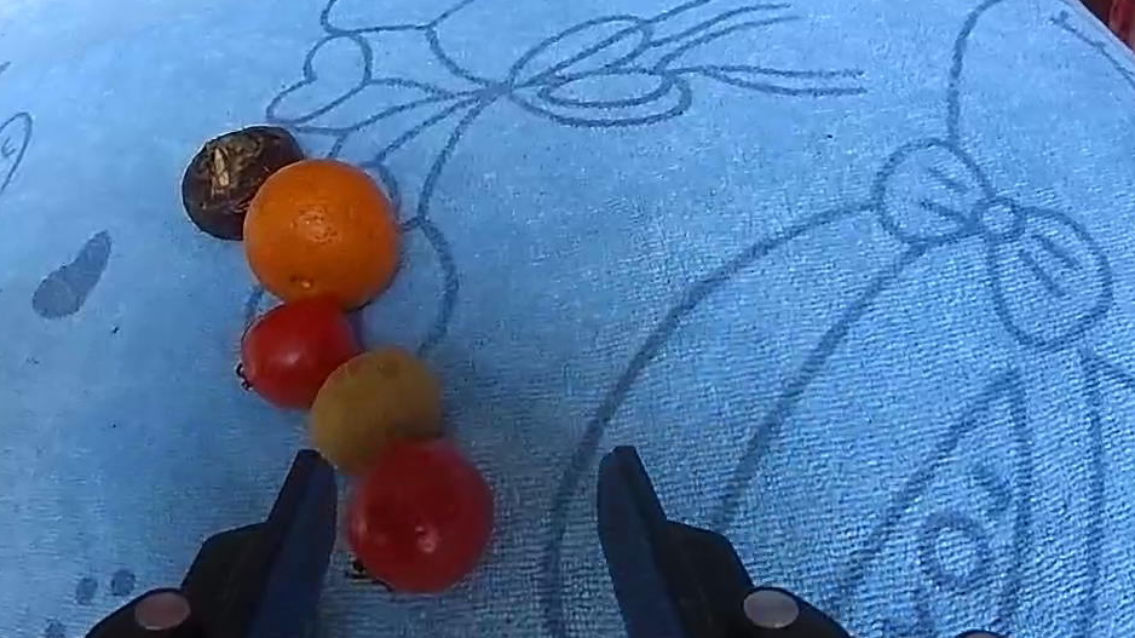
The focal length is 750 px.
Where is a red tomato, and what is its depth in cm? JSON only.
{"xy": [422, 507], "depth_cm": 12.8}
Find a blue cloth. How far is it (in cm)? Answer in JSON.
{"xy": [765, 170], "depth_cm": 18.9}
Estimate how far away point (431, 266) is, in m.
0.194
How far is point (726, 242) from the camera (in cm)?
17.5
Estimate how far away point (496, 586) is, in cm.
13.6
